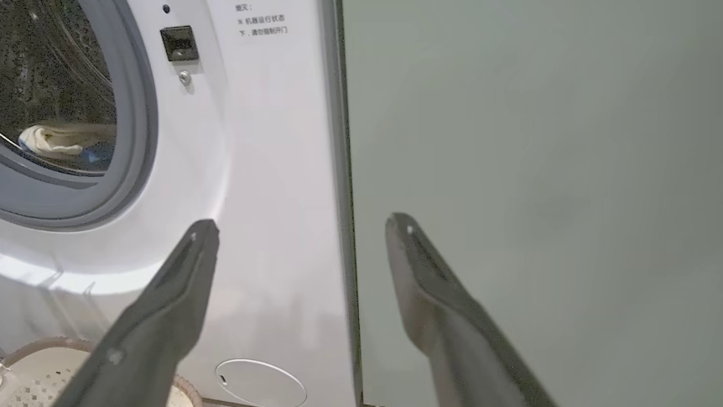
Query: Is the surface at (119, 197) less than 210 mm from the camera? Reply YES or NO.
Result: NO.
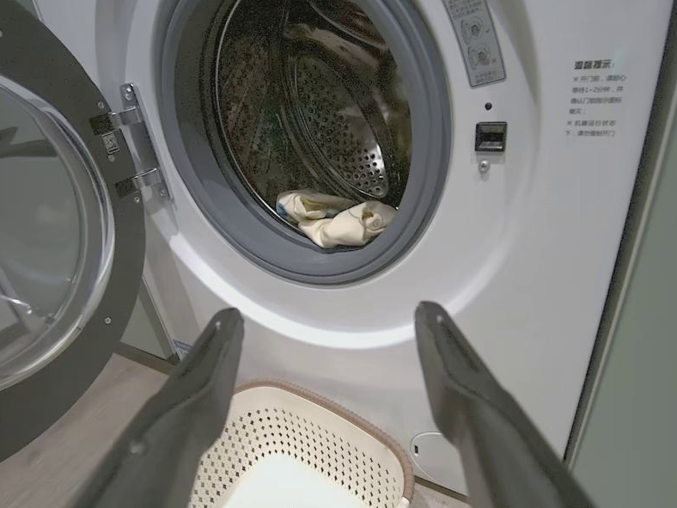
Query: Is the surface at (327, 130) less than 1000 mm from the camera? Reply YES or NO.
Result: YES.
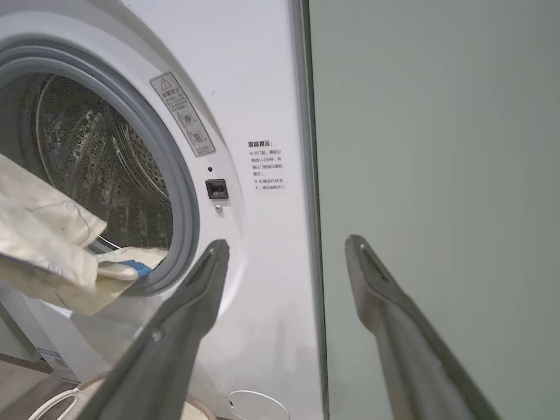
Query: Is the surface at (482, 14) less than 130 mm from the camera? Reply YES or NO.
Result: NO.
